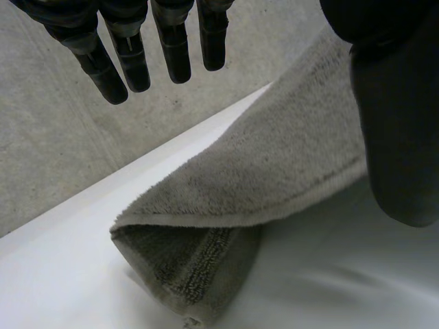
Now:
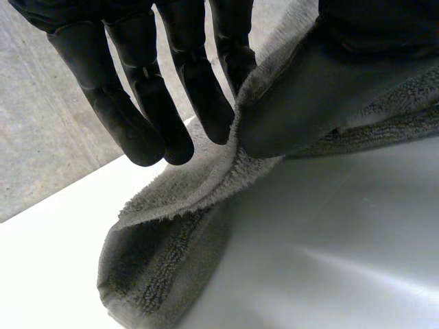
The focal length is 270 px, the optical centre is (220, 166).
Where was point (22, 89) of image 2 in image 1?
[46, 94]
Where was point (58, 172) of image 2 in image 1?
[79, 174]
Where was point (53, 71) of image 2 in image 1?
[75, 77]
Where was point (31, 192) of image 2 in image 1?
[54, 193]
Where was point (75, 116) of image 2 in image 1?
[95, 119]
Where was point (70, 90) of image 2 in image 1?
[91, 95]
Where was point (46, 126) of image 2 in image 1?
[68, 129]
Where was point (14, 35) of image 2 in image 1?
[39, 44]
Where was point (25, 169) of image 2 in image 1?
[49, 171]
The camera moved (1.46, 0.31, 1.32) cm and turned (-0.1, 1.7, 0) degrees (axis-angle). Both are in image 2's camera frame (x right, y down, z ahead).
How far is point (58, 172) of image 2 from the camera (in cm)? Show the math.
Same point in image 1: (79, 174)
Lens distortion: small
Corrected for the turn = (79, 174) rotated by (0.1, -1.7, 0) degrees = (69, 174)
Parallax in x = 69 − 58 = 11 px
Pixels from centre = 69 − 220 = -151 px
Depth = (focal length × move right − pixels from centre × move ahead) / parallax = (270 × 1.46 − (-151) × 1.32) / 11 = (394.2 − (-199.32)) / 11 = 593.52 / 11 = 54.0 cm
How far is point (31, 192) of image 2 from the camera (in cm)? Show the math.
Same point in image 1: (54, 193)
Lens distortion: small
Corrected for the turn = (54, 193) rotated by (0.1, -1.7, 0) degrees = (43, 193)
Parallax in x = 43 − 31 = 12 px
Pixels from centre = 43 − 220 = -177 px
Depth = (focal length × move right − pixels from centre × move ahead) / parallax = (270 × 1.46 − (-177) × 1.32) / 12 = (394.2 − (-233.64)) / 12 = 627.84 / 12 = 52.3 cm
